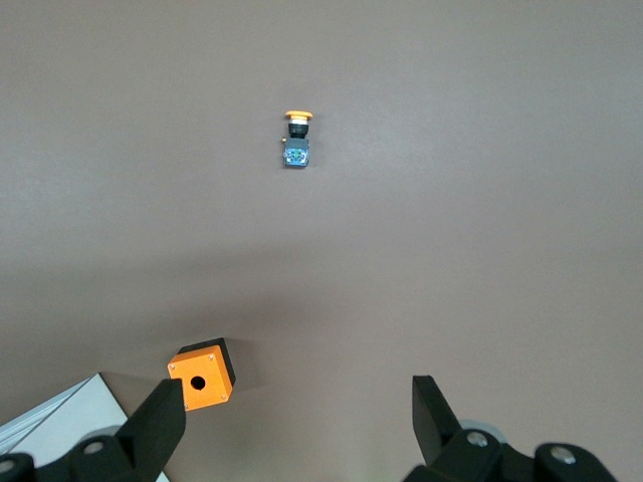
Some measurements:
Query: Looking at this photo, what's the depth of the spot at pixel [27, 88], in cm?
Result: 56.2 cm
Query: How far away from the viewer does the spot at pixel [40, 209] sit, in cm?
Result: 58.6 cm
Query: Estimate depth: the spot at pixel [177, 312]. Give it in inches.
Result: 24.2 in
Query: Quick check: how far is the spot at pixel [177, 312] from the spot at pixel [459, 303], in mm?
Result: 451 mm
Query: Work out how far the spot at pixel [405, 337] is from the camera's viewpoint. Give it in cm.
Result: 63.1 cm
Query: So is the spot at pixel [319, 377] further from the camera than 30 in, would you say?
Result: No
